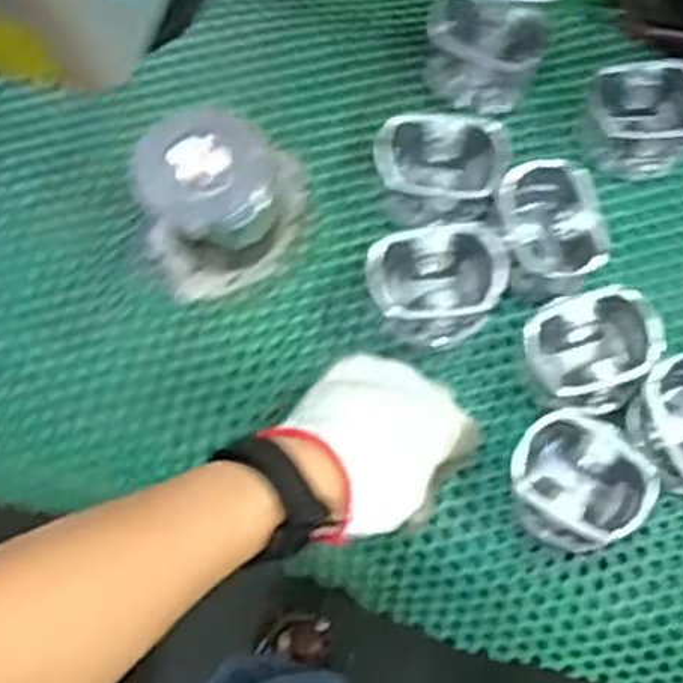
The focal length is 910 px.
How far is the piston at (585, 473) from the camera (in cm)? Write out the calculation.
Edge pixels: (509, 480), (660, 480)
Actual size ≈ 8.5 cm
Size in the image = 660 − 509 = 151 px
Distance from the camera = focal length × actual size ÷ size in the image = 910 × 8.5 ÷ 151 = 51.2 cm
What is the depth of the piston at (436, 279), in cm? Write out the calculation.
Edge pixels: (365, 281), (509, 281)
Actual size ≈ 8.5 cm
Size in the image = 509 − 365 = 144 px
Distance from the camera = focal length × actual size ÷ size in the image = 910 × 8.5 ÷ 144 = 53.7 cm
